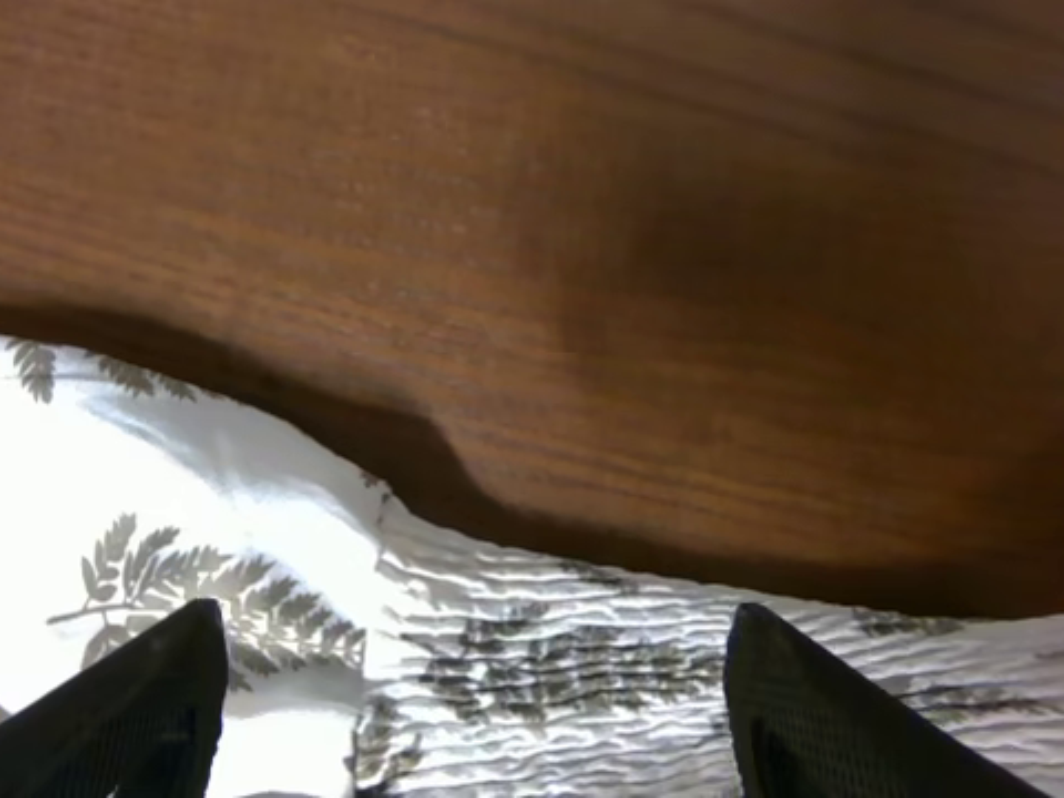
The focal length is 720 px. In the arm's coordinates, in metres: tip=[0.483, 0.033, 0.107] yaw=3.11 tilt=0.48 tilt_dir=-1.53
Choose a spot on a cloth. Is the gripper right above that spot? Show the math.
Cloth: at (29, 495)
Where the gripper would land: (489, 541)
Error right in the image ≈ -0.127 m
Error up in the image ≈ 0.012 m
Image right, in the arm's axes = (cos(yaw), sin(yaw)) = (cos(3.11), sin(3.11)) = (-1.000, 0.032)
Image up, in the arm's axes = (-sin(yaw), cos(yaw)) = (-0.032, -1.000)
Move = error right · image right + error up · image up = -0.127 · (-1.000, 0.032) + 0.012 · (-0.032, -1.000) = (0.127, -0.016) m
Target = tip + move = (0.483, 0.033) + (0.127, -0.016) = (0.610, 0.017) m
Distance to move = √(0.127² + (-0.016)²) = 0.128 m
Lined up (within 0.02 m)? 0.128 ≥ 0.02, so no
